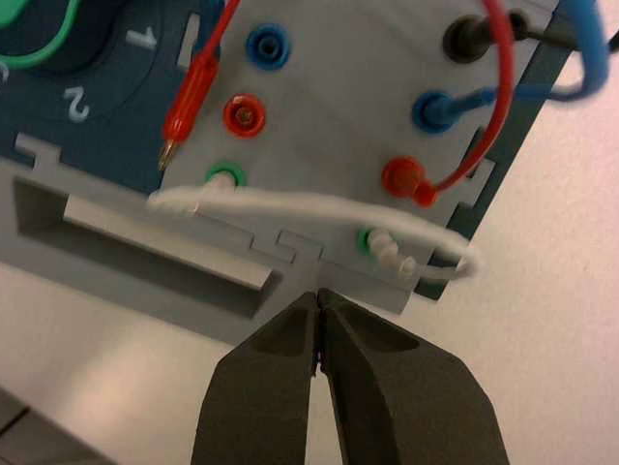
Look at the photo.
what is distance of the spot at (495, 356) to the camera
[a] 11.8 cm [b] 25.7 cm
b

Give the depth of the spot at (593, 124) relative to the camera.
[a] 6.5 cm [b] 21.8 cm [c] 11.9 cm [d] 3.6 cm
b

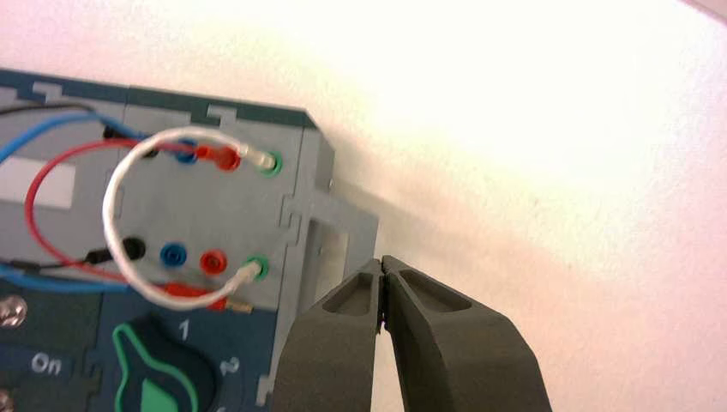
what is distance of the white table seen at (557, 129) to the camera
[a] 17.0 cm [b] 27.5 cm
b

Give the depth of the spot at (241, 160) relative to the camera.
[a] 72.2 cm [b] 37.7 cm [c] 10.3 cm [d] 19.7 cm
d

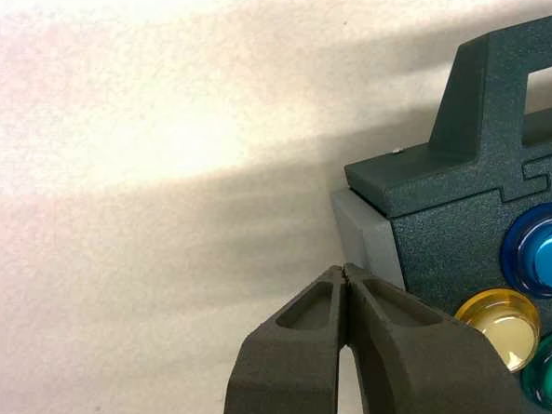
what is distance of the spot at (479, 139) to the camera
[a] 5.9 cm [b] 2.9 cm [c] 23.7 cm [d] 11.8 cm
d

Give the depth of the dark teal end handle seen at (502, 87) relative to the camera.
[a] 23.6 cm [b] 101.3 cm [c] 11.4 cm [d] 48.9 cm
c

